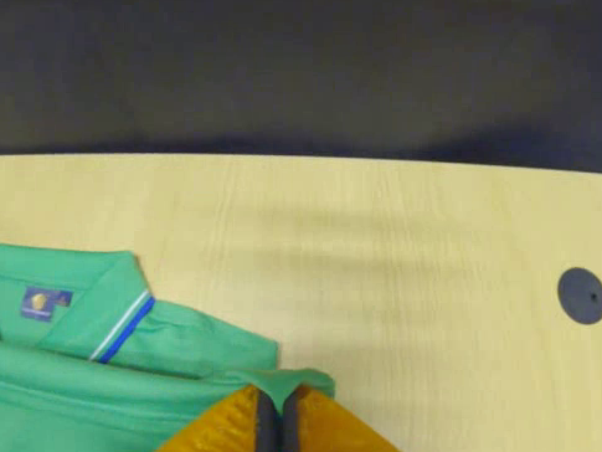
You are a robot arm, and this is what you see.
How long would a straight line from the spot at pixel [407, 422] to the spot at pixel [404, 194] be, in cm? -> 19.9 cm
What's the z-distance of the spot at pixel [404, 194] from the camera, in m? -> 0.319 m
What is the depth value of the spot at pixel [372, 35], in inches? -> 9.1 in
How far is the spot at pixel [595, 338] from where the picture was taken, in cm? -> 23.8 cm
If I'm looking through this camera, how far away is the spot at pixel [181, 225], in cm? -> 28.5 cm
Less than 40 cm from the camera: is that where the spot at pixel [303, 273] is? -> Yes
